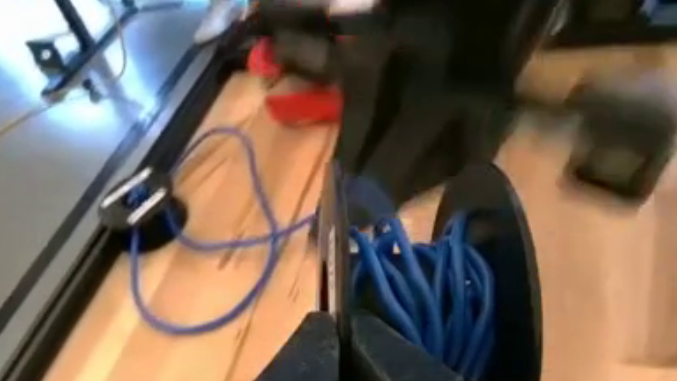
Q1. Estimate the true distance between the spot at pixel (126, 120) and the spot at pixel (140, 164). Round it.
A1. Approximately 215 cm.

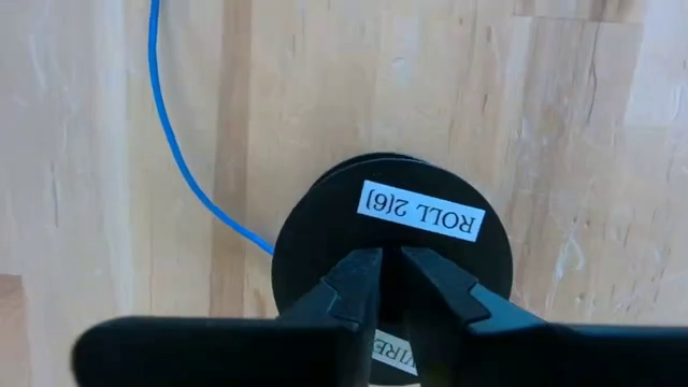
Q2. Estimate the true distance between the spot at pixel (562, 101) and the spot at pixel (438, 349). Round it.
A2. Approximately 10 cm.

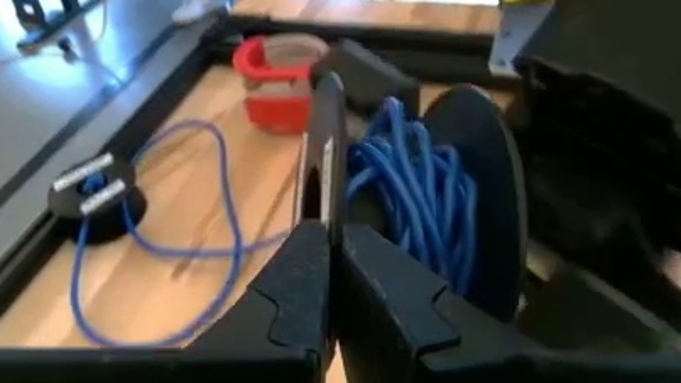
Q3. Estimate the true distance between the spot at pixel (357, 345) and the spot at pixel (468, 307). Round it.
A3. Approximately 2 cm.

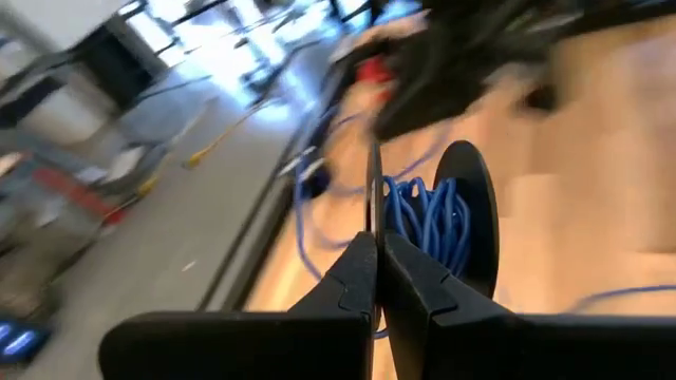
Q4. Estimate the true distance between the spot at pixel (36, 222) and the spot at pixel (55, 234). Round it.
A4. Approximately 17 cm.

